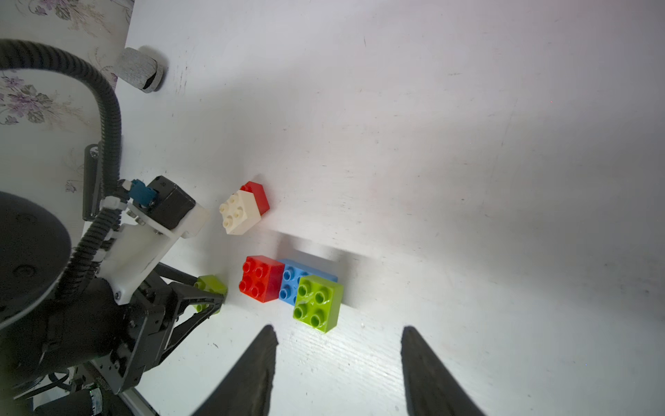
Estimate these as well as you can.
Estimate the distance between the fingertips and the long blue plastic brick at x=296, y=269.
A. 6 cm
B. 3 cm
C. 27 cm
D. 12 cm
D. 12 cm
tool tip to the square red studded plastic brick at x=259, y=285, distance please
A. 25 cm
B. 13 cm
B. 13 cm
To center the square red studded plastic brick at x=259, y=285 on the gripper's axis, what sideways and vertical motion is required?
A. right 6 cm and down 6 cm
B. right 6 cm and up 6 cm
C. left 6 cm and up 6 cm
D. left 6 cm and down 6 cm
D. left 6 cm and down 6 cm
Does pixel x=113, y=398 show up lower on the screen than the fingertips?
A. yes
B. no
A. yes
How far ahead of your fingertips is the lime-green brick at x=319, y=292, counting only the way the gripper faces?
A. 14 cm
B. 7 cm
B. 7 cm
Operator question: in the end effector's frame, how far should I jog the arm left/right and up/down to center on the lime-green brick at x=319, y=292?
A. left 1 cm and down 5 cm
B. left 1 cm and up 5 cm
A. left 1 cm and down 5 cm
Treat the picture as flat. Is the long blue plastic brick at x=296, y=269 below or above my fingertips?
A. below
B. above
B. above
